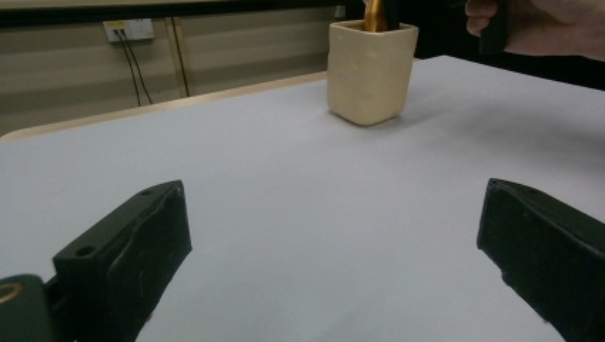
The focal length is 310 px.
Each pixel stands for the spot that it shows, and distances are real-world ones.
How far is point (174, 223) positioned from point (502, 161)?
33.5 centimetres

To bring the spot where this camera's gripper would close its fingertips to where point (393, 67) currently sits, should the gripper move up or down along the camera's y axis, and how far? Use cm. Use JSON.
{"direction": "up", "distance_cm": 12.3}

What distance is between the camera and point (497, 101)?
1.482 ft

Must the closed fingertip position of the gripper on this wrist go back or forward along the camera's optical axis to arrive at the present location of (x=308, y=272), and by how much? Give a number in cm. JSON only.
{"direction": "forward", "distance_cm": 8.8}

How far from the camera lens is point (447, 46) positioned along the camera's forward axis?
113.8 centimetres

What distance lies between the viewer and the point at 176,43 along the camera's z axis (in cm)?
137.0

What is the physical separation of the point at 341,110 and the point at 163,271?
333 mm

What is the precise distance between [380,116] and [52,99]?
1.372m

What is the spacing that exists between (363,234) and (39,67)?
1.433 meters

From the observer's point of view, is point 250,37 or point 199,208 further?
point 250,37

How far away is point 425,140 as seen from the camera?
353mm

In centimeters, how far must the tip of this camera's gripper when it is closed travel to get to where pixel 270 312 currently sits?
10.3

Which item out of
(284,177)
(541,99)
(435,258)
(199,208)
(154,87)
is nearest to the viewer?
(435,258)

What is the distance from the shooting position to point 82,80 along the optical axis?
1.228 metres

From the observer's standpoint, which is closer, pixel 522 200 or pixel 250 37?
pixel 522 200

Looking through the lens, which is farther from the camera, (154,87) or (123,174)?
(154,87)

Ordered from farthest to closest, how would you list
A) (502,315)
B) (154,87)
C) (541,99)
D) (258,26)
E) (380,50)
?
(258,26)
(154,87)
(541,99)
(380,50)
(502,315)

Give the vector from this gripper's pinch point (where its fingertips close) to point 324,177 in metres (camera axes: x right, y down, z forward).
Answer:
(0.011, -0.002, 0.178)

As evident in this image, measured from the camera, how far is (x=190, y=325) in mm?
172

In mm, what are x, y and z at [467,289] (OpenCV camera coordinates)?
(102, 74, 191)

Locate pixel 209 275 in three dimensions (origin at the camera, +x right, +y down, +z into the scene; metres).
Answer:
(-0.061, 0.067, 0.199)

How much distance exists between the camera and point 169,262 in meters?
0.084

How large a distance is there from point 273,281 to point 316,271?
0.028 meters

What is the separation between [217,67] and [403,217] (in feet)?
4.883

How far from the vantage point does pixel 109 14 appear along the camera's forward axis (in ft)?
2.932

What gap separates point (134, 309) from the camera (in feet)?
0.224

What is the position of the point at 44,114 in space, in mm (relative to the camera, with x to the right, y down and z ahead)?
(-1019, -225, 1213)
